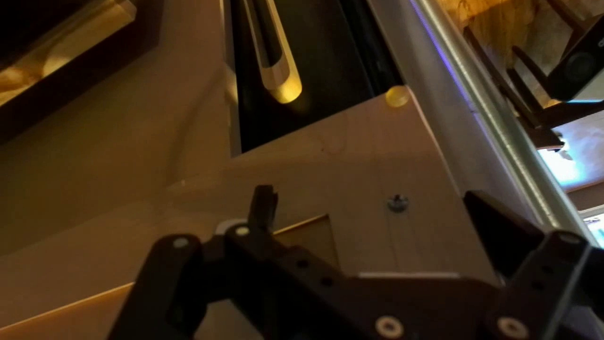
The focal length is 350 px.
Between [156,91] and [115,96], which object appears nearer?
[156,91]

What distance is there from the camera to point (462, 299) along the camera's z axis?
0.09 m

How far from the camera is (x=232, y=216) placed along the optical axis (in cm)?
18.1

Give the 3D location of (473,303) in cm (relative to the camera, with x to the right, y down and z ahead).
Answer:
(4.2, 3.3, 8.6)

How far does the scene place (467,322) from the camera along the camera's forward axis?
0.262 feet

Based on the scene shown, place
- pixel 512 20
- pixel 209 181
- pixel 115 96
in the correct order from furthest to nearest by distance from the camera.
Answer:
pixel 512 20 > pixel 115 96 > pixel 209 181

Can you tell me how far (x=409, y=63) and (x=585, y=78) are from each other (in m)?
0.12

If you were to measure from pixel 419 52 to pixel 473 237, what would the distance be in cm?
15.7

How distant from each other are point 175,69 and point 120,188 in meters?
0.13

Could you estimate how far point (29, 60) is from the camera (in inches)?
12.95

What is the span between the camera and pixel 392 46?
25.9cm

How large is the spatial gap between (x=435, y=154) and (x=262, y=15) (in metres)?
0.24

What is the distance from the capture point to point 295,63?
29.2 centimetres

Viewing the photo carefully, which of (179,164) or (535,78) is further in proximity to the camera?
(535,78)

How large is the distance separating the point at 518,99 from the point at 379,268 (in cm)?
221.2

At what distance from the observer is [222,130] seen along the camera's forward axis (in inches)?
10.57

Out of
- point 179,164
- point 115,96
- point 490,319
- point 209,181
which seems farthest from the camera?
point 115,96

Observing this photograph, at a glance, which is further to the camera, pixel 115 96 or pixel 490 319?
pixel 115 96

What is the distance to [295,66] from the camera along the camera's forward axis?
11.10 inches

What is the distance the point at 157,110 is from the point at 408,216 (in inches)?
10.42

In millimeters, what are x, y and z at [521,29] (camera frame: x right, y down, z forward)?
(1313, -851, 2092)

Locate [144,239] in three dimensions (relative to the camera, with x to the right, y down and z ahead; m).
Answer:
(-0.092, 0.039, 0.198)

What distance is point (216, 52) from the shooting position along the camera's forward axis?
320 millimetres
